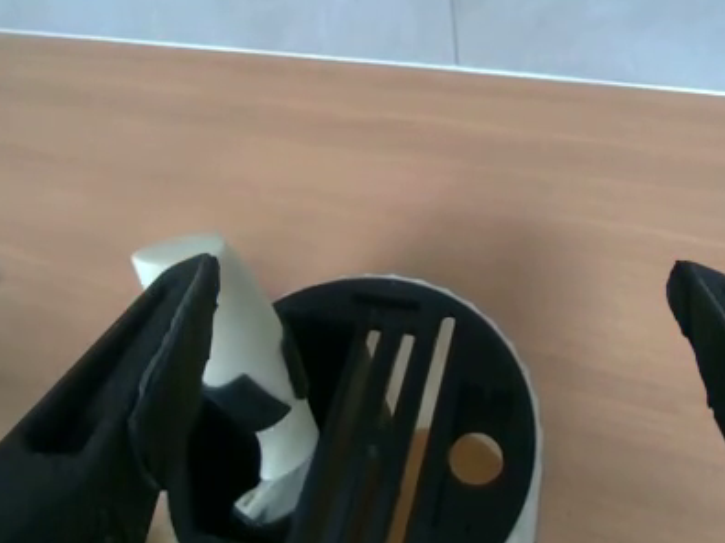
(1) depth of the spot at pixel (557, 387)
a. 647 millimetres b. 436 millimetres
Solution: b.
(2) Tell me the distance between the spot at pixel (182, 59) and the spot at pixel (681, 140).
a. 866 millimetres b. 1233 millimetres c. 1757 millimetres d. 608 millimetres
Solution: d.
(3) Tell me which of the spot at pixel (182, 59) and the spot at pixel (681, 140) sits nearer to the lens.
a. the spot at pixel (681, 140) b. the spot at pixel (182, 59)
Solution: a.
(4) What's the z-distance of the spot at pixel (305, 206) from the camera?
a. 81 millimetres b. 318 millimetres c. 631 millimetres d. 160 millimetres
Solution: c.
(5) Which is further into the scene, the spot at pixel (454, 384) or the spot at pixel (503, 32)?
a. the spot at pixel (454, 384) b. the spot at pixel (503, 32)
Solution: b.
